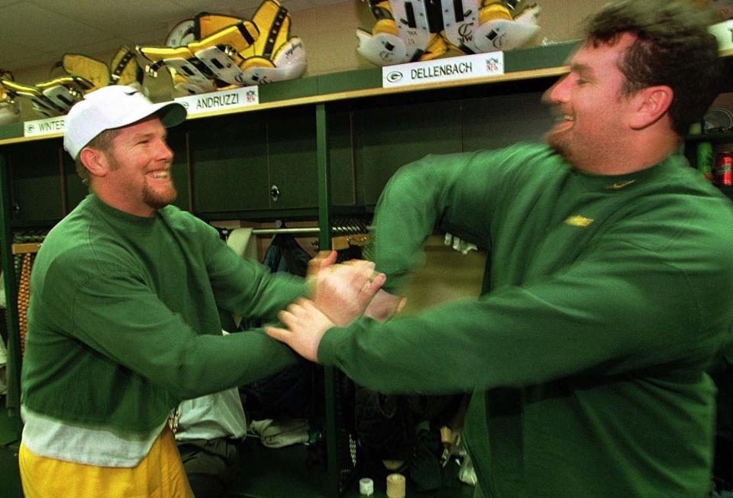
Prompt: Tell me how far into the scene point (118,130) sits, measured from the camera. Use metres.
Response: About 1.434 metres.

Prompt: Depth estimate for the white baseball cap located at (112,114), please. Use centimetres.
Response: Depth: 141.6 centimetres.

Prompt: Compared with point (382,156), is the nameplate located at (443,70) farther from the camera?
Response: no

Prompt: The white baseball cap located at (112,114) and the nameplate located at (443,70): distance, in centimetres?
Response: That's roughly 87.3 centimetres.

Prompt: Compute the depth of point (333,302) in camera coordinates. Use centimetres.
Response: 111.6 centimetres, roughly.

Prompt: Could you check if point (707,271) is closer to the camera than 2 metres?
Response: yes

